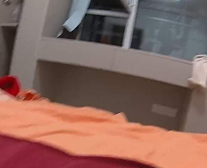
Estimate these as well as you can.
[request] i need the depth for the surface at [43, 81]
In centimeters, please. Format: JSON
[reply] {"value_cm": 230.2}
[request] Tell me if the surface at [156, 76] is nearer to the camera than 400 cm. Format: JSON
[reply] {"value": true}
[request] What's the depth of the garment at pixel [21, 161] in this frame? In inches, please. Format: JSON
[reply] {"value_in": 10.9}
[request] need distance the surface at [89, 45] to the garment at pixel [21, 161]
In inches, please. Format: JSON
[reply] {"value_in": 70.2}
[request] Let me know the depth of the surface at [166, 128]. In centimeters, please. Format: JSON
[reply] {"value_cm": 229.7}
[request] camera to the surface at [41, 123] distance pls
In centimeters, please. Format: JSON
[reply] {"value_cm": 56.0}
